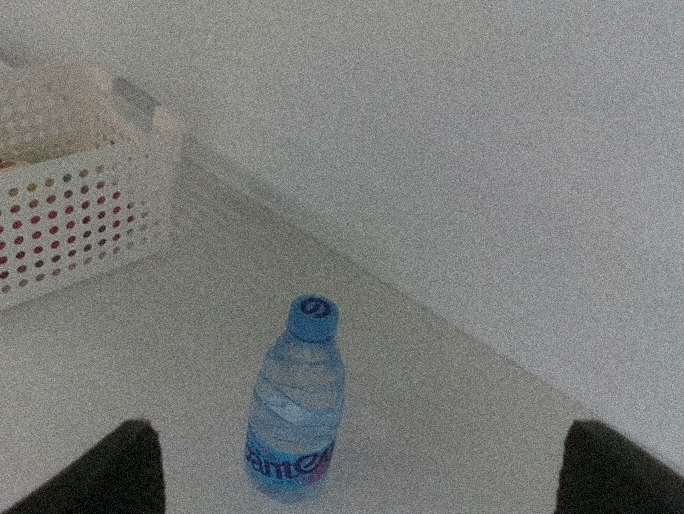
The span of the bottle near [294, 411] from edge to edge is 6 cm.
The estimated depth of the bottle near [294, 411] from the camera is 45 cm.
